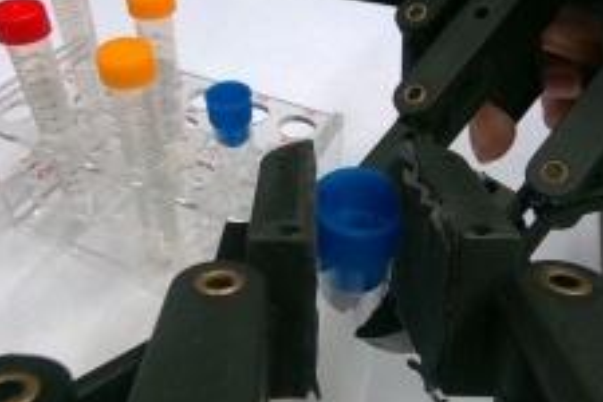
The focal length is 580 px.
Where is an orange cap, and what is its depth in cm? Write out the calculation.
Position in the image: (127, 62)
Edges: (97, 64), (154, 64)
Size in pixels = 154 - 97 = 57 px
Physical size ≈ 2.0 cm
Depth = focal length * physical size / size in pixels = 580 * 2.0 / 57 = 20.4 cm
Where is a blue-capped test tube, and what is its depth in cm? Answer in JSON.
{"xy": [360, 213], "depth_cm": 9.7}
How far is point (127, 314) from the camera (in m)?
0.270
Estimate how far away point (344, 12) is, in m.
0.490
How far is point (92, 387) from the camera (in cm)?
6.5
